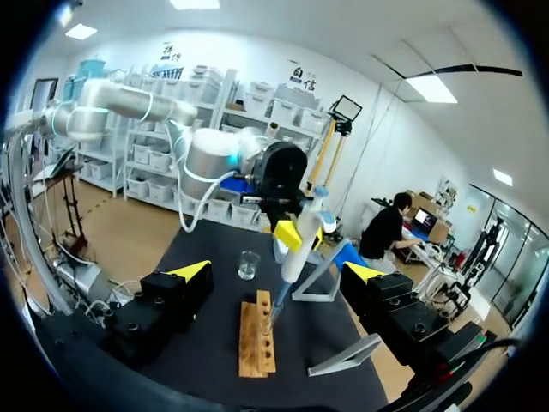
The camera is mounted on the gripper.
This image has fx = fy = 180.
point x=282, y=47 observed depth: 6.0 ft
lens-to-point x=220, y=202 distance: 6.8 ft
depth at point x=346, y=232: 9.7 ft
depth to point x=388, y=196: 9.3 ft
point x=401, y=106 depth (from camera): 7.4 ft
